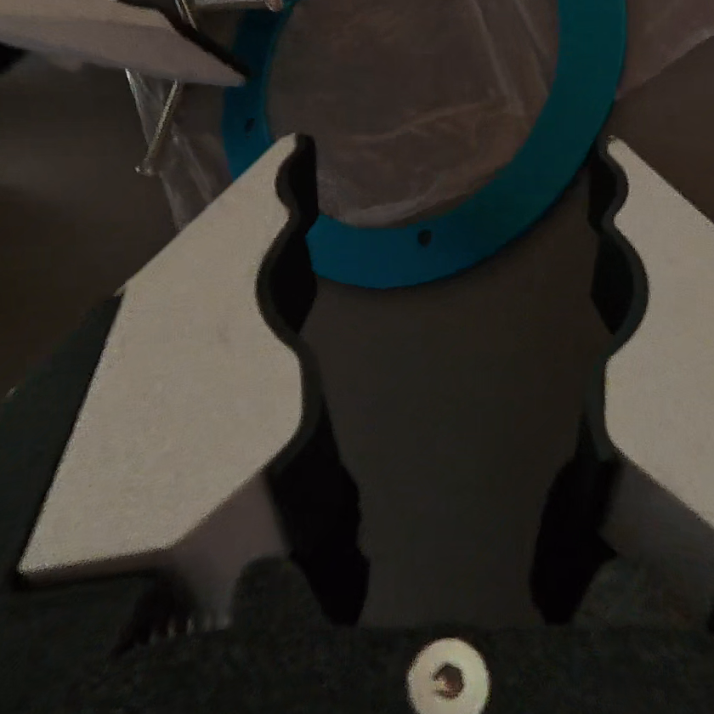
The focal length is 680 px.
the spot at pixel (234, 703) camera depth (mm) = 57
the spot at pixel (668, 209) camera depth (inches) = 3.9
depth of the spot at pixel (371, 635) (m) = 0.058
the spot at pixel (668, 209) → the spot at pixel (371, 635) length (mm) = 77
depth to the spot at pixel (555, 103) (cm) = 14.5
